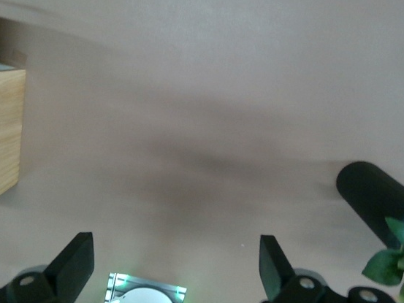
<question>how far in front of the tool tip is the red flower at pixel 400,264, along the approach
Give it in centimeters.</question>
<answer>17 cm from the fingertips.</answer>
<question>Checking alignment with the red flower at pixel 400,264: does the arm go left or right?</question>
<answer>Confirmed: right.</answer>
